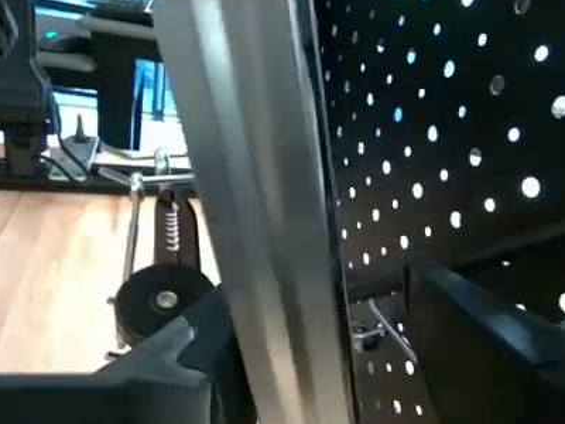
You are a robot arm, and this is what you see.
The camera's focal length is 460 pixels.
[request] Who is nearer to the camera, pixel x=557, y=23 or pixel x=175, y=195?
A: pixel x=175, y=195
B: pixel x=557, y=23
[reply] B
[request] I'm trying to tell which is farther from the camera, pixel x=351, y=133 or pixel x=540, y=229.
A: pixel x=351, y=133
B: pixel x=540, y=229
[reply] A
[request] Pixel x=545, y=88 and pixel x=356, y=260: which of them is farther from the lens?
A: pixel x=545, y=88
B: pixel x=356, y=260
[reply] B
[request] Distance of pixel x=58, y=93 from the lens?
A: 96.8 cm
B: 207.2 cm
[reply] A
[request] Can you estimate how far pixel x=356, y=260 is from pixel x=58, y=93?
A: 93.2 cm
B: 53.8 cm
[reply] A
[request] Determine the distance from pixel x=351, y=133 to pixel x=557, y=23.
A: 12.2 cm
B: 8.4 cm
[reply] A
